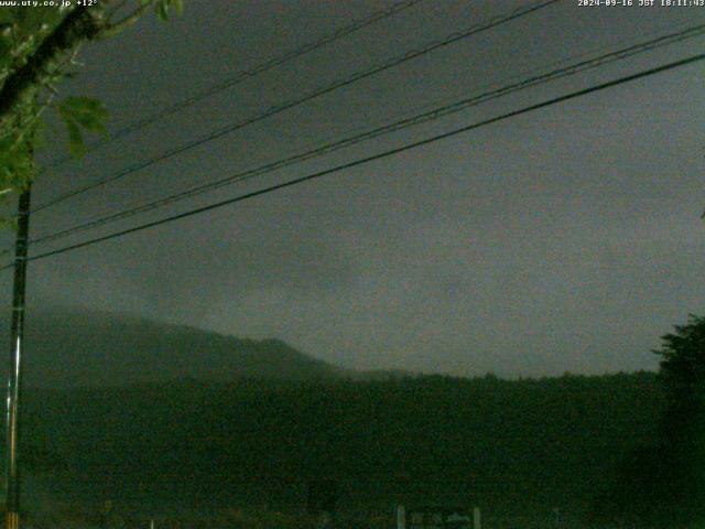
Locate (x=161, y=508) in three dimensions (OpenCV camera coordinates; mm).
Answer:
(-7870, 10048, 43750)

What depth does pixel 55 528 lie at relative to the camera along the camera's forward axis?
3031 cm

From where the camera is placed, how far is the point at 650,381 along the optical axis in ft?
179

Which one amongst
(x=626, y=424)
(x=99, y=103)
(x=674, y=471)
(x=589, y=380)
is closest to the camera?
(x=99, y=103)

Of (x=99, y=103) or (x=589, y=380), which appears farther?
(x=589, y=380)

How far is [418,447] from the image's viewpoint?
55531 millimetres

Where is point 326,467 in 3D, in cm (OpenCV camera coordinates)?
(-132, 1034, 5406)

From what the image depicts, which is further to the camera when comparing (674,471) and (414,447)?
(414,447)

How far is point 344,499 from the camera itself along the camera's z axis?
45.8 metres

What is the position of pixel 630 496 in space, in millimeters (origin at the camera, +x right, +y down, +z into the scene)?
(6946, 5791, 26531)

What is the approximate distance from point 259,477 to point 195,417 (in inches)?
689

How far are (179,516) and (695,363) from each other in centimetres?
2087

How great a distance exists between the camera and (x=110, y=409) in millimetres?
73062

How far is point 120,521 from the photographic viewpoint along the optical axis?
3234cm

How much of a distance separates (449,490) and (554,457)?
20.5 ft

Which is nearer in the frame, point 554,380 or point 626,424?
point 626,424

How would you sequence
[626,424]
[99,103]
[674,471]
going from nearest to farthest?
[99,103], [674,471], [626,424]

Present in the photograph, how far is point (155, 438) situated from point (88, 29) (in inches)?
2431

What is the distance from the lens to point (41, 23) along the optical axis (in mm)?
5695

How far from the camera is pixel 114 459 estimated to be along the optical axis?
6016cm

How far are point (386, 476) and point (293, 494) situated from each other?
486cm

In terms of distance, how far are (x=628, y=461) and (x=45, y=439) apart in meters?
43.7

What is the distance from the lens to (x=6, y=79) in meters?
5.29
